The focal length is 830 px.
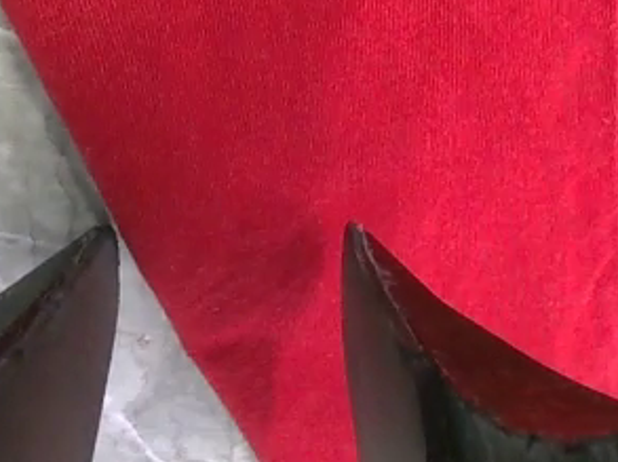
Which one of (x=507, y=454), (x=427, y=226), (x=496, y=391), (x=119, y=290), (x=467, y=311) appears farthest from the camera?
(x=467, y=311)

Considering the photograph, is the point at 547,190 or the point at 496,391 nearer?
the point at 496,391

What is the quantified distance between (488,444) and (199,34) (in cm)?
9.1

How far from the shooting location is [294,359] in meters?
0.18

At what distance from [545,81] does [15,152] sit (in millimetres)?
101

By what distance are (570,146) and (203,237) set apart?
0.08m

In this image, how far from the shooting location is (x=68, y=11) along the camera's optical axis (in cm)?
11.9

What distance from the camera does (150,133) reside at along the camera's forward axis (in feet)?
0.45

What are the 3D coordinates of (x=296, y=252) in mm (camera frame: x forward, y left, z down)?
(165, 3, 4)

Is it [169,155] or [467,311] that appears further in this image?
[467,311]

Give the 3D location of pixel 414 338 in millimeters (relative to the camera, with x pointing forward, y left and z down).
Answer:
(95, -12, 12)

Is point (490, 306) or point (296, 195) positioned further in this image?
point (490, 306)

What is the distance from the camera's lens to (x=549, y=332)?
0.710 feet

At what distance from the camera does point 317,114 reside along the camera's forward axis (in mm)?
147

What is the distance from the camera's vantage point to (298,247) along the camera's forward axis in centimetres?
16.4

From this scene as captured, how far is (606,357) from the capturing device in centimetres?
23.4

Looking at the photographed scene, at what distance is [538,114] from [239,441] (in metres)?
0.10

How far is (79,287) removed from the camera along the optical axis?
117 mm

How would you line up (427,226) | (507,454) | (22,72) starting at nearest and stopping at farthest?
(507,454), (22,72), (427,226)

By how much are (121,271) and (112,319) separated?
0.01m

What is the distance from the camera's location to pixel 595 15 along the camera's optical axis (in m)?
0.16

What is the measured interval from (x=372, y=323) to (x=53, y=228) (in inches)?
2.48

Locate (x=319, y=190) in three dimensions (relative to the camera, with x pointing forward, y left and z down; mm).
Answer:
(158, -2, -8)
